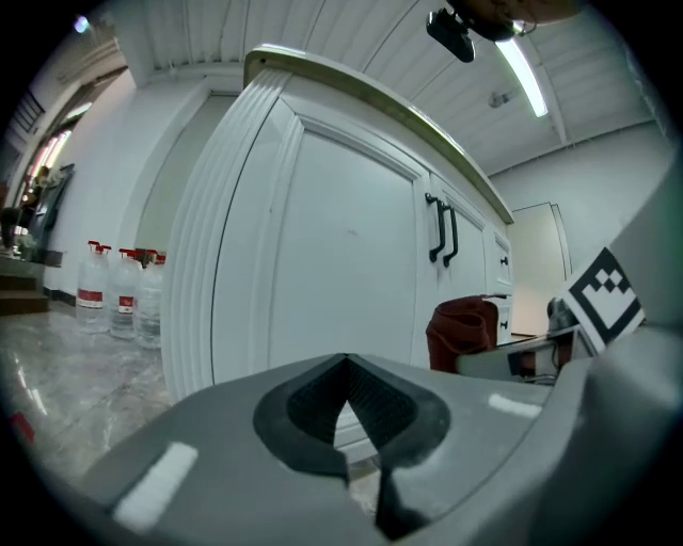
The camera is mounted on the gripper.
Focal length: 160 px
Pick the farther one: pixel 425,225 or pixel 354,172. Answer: pixel 425,225
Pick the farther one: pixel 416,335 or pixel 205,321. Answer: pixel 416,335
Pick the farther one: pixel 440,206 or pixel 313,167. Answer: pixel 440,206
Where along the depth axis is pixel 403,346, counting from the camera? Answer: approx. 20.3 centimeters
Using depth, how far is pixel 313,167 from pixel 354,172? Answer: approx. 5.8 centimeters
